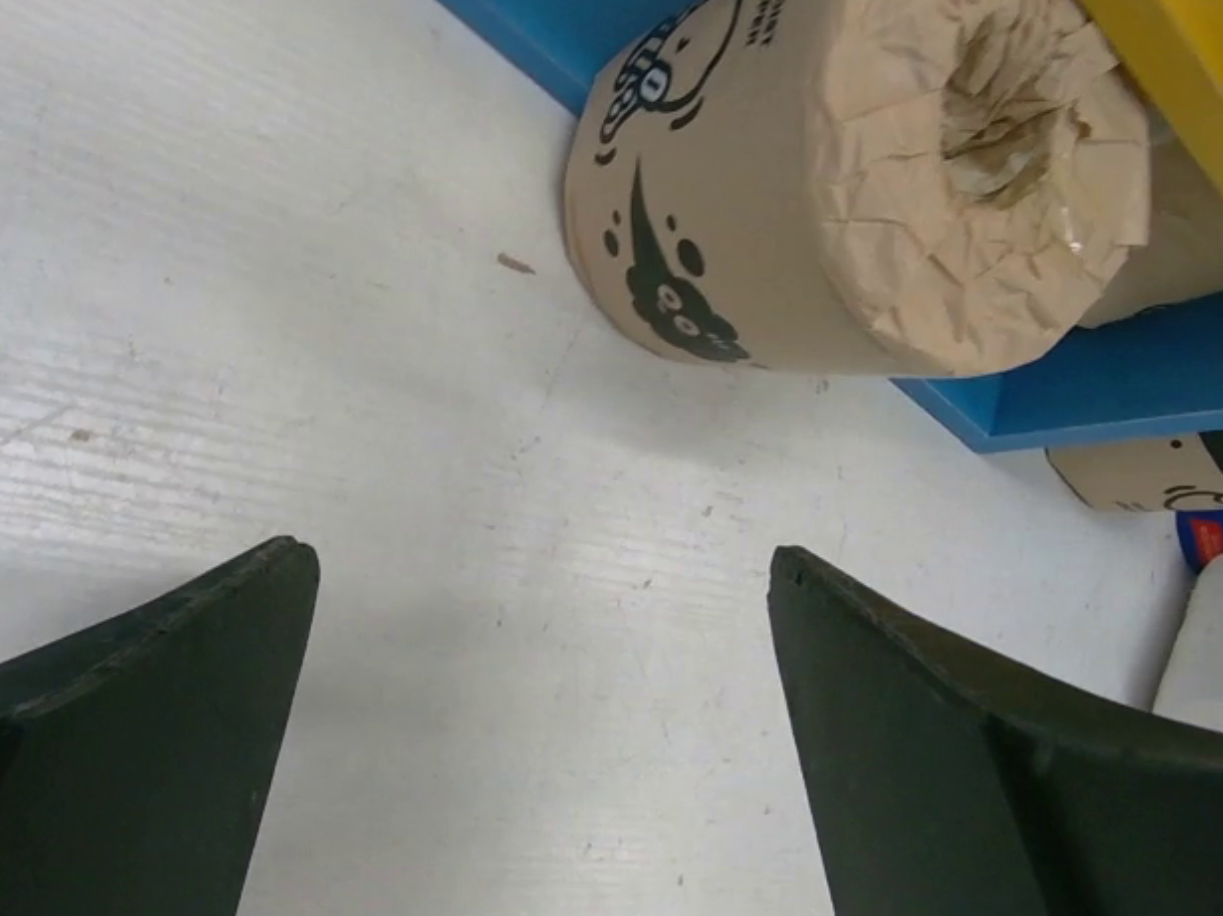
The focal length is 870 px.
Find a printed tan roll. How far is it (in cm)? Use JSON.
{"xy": [855, 172], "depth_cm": 16.3}
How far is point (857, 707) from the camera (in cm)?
10.3
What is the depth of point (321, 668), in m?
0.213
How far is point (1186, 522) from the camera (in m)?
0.447
